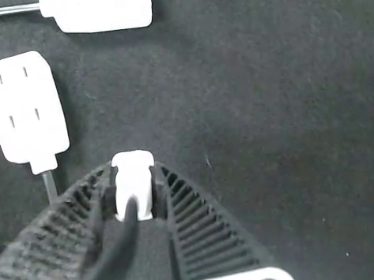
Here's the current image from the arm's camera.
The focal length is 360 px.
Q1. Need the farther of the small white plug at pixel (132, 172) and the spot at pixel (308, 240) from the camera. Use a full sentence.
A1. Between the small white plug at pixel (132, 172) and the spot at pixel (308, 240), the object deeper in the scene is the spot at pixel (308, 240).

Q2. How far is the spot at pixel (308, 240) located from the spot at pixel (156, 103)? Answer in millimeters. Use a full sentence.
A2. The spot at pixel (308, 240) and the spot at pixel (156, 103) sit about 100 millimetres from each other.

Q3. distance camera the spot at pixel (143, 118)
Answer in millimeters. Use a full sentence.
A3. Judging by eye, the spot at pixel (143, 118) is 182 millimetres from the camera.

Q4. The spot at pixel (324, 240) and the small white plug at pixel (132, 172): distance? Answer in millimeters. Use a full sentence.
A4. Going straight from the spot at pixel (324, 240) to the small white plug at pixel (132, 172) covers 109 millimetres.

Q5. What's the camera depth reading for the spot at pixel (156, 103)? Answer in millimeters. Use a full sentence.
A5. The distance from the camera to the spot at pixel (156, 103) is 184 millimetres.

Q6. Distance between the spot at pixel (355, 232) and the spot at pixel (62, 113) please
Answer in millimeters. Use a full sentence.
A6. The spot at pixel (355, 232) and the spot at pixel (62, 113) sit about 153 millimetres from each other.

